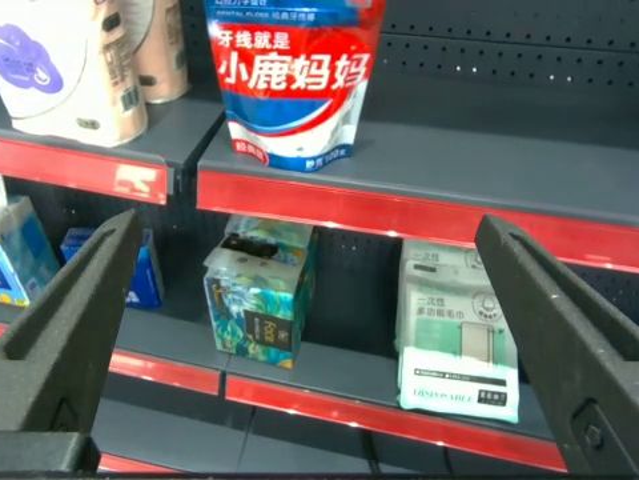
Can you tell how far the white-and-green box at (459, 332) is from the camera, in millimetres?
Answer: 694
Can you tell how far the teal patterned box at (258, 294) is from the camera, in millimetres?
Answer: 592
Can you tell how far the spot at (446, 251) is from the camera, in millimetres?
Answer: 768
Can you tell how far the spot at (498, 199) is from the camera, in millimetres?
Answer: 424
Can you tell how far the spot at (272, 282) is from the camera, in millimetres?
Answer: 590
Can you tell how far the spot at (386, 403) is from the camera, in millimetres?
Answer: 671
